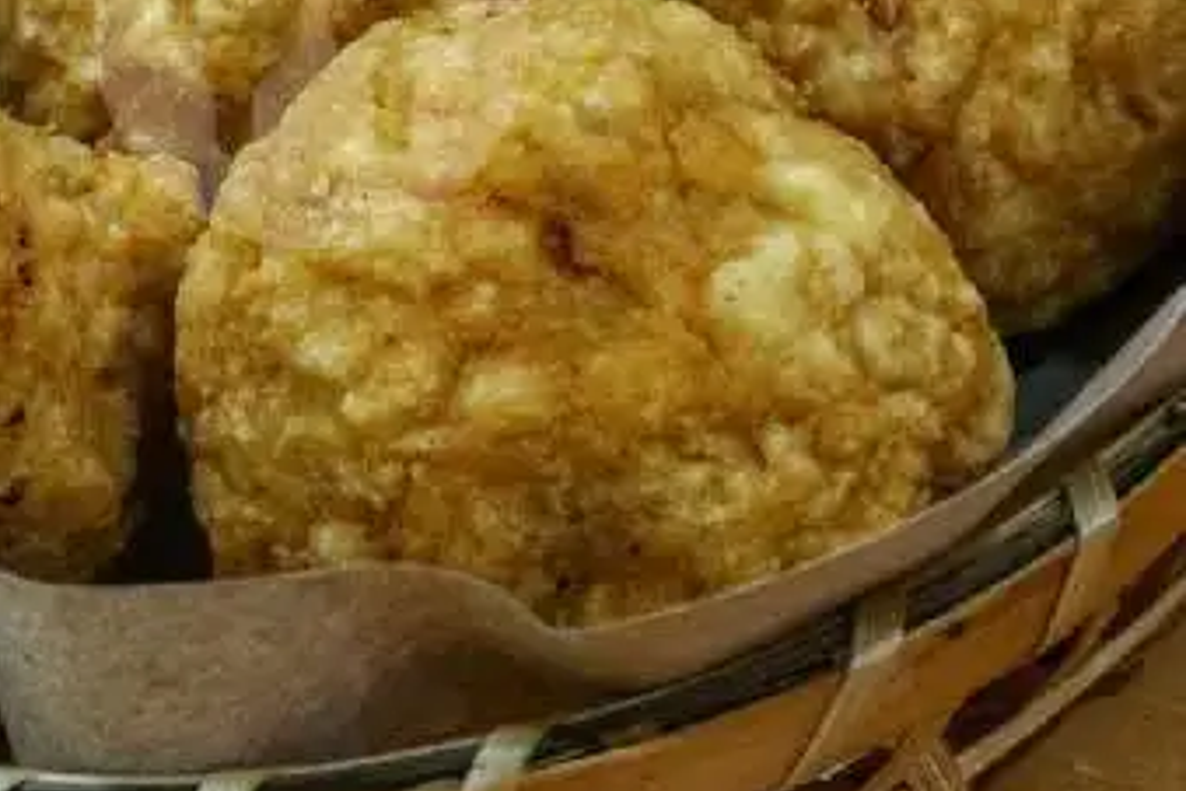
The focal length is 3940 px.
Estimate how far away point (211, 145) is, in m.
0.338
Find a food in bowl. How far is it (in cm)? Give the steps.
Pixel: (572, 320)
Opposite edges: (180, 299), (991, 334)
Size in the image = √((991 - 180)² + (334 - 299)²) = 812 px
Actual size ≈ 6.2 cm
Depth = focal length · actual size / size in the image = 3940 · 6.2 / 812 = 30.1 cm
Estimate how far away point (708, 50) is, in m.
0.317
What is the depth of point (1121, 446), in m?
0.303
